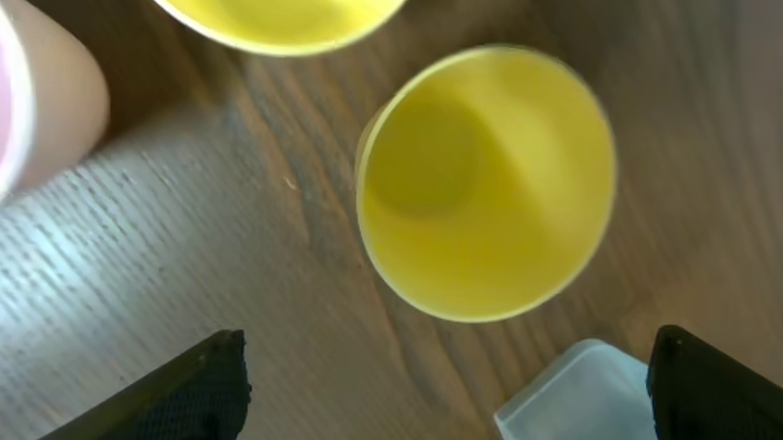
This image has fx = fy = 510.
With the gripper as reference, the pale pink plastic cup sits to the left.
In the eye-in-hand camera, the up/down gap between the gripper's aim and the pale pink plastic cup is 0.043m up.
